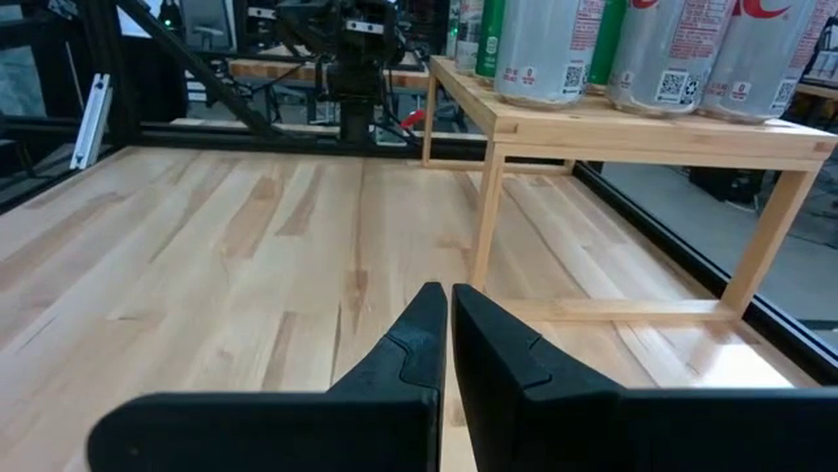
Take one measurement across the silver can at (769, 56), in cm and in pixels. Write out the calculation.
Physical span ≈ 5.8 cm
Edge pixels: (725, 40), (803, 69)
Span in the image = √((803 − 725)² + (69 − 40)²) = 83 px
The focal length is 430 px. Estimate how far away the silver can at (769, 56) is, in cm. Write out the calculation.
Distance = focal length × physical span ÷ span in the image = 430 × 5.8 ÷ 83 = 30.0 cm
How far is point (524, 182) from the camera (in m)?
0.659
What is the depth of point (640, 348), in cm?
33.4
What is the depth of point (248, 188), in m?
0.560
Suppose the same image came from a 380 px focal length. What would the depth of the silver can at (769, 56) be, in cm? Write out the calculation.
Distance = focal length × physical span ÷ span in the image = 380 × 5.8 ÷ 83 = 26.6 cm
